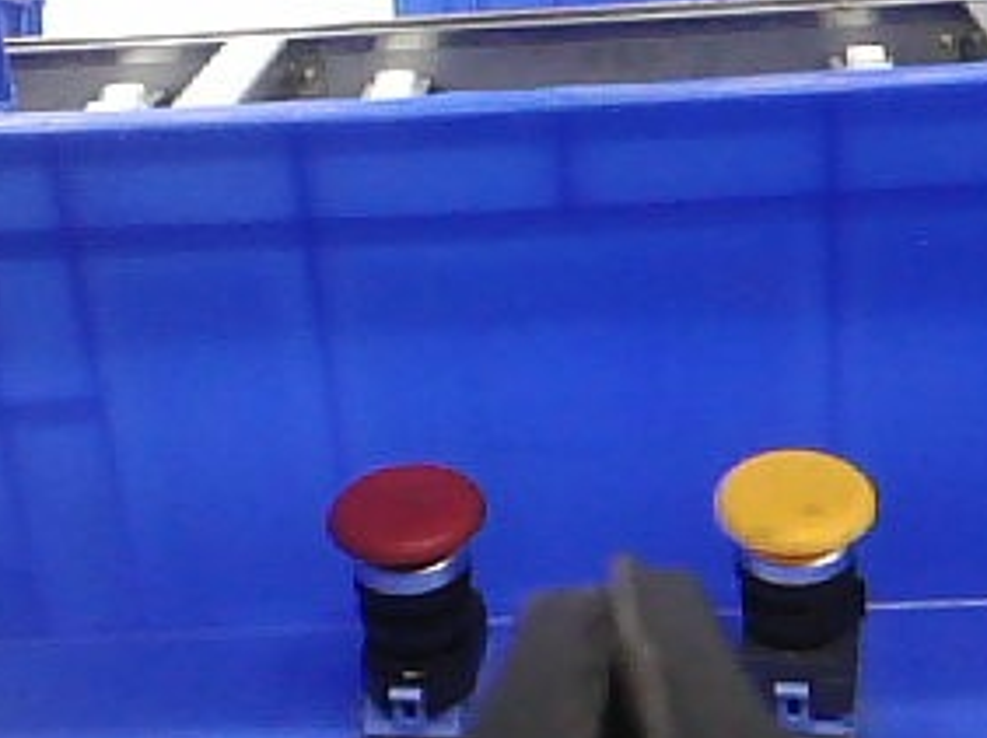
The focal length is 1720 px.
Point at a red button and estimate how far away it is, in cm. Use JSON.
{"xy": [407, 529], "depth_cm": 42.1}
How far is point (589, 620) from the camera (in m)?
0.105
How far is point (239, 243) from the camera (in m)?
0.460
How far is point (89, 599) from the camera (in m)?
0.503
